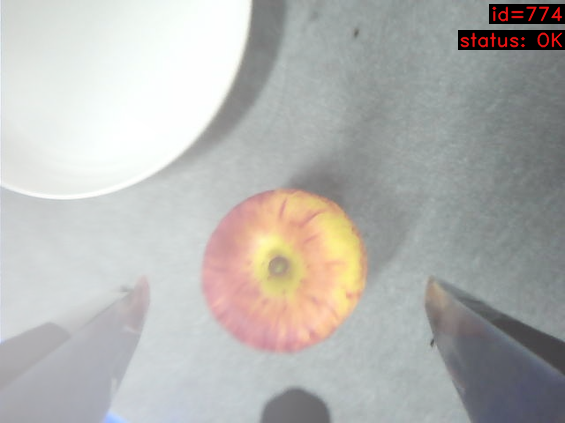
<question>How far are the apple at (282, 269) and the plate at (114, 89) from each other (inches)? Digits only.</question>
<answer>6.1</answer>
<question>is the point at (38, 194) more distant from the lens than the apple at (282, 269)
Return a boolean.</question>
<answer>true</answer>
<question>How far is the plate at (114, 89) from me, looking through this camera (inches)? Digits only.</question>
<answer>9.0</answer>
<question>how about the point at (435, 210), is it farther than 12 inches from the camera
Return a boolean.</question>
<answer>false</answer>
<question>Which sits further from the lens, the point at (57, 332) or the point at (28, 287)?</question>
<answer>point at (28, 287)</answer>
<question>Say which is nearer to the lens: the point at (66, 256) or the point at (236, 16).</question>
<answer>point at (236, 16)</answer>
